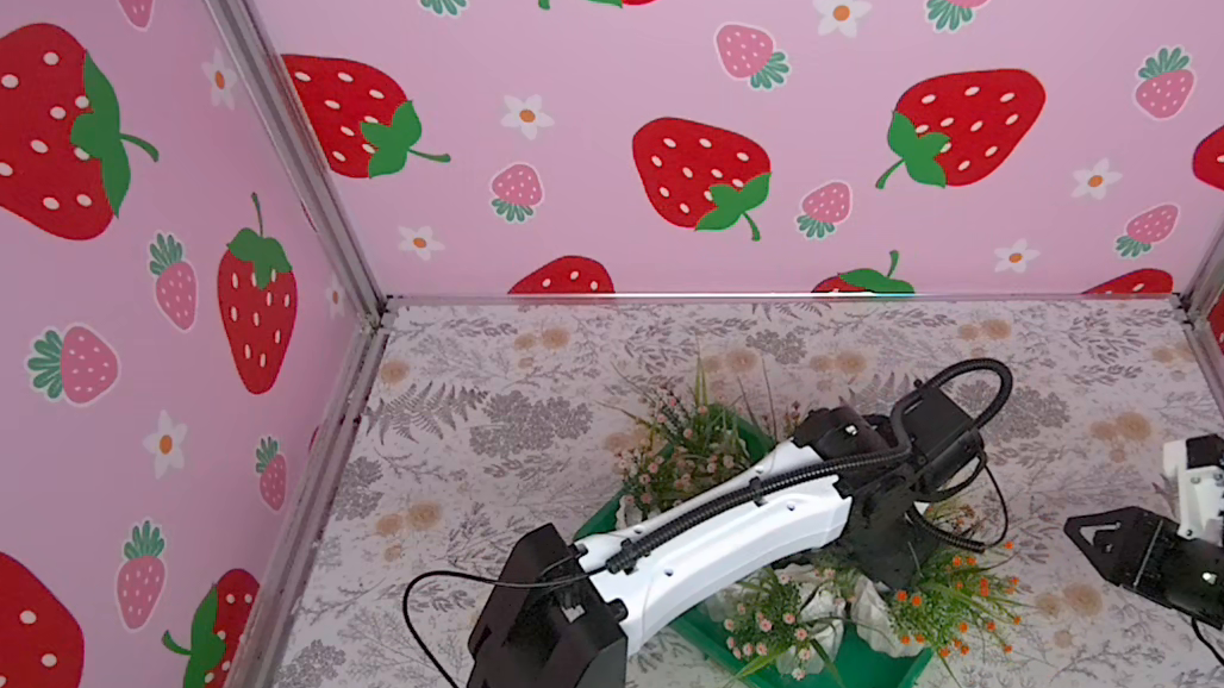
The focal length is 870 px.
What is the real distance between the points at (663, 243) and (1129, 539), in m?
0.716
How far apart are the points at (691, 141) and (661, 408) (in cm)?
35.9
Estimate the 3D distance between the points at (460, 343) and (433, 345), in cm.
3.5
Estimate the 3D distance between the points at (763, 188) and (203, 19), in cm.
64.8
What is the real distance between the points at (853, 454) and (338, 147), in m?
0.826
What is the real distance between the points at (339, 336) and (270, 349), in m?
0.212
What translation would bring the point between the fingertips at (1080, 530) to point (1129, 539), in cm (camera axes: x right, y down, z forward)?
0.6, -0.7, -8.7
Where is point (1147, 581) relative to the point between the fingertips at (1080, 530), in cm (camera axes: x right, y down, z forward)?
1.3, 2.4, -10.4
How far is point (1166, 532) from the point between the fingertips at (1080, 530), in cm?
10.8
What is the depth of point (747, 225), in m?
1.182
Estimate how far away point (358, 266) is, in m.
1.197
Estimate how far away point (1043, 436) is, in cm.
109.1
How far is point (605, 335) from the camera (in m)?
1.204
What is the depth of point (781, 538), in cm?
56.1
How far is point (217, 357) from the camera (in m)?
0.935
